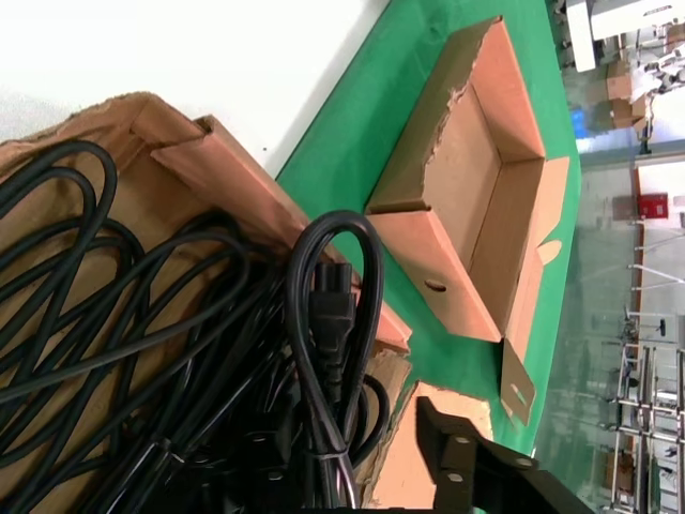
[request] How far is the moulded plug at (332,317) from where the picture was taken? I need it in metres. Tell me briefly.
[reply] The moulded plug at (332,317) sits 0.197 metres from the camera.
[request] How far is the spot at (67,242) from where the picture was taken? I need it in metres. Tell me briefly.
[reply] The spot at (67,242) sits 0.166 metres from the camera.
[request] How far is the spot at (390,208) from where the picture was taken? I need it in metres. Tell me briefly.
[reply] The spot at (390,208) sits 0.302 metres from the camera.
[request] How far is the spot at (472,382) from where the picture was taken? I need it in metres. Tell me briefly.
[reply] The spot at (472,382) sits 0.458 metres from the camera.
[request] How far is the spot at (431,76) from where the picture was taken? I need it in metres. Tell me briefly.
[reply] The spot at (431,76) sits 0.385 metres from the camera.
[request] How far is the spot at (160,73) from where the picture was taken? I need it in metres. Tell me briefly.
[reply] The spot at (160,73) sits 0.210 metres from the camera.
